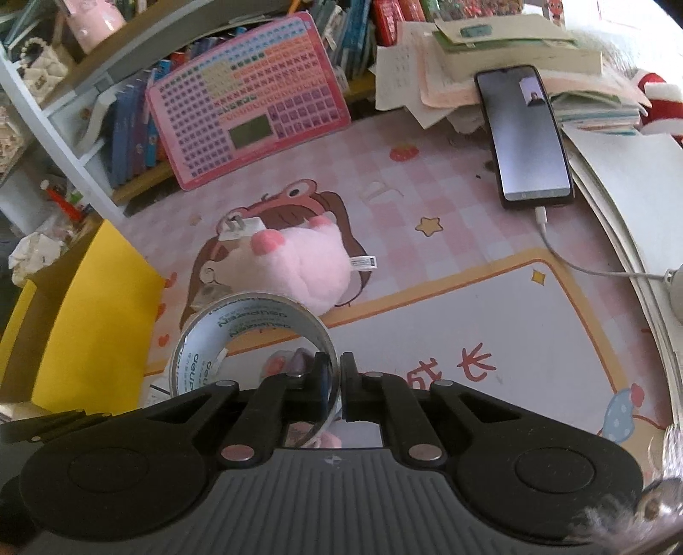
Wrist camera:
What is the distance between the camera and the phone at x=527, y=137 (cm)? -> I'd say 24.0 cm.
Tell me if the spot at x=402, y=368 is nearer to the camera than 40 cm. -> yes
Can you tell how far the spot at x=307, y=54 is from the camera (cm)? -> 40.1 cm or so.
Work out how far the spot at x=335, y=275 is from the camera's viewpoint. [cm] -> Looks like 22.7 cm.
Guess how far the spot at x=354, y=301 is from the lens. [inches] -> Approximately 10.4 in.
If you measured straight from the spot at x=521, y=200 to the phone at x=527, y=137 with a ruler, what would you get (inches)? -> It's about 2.6 in.
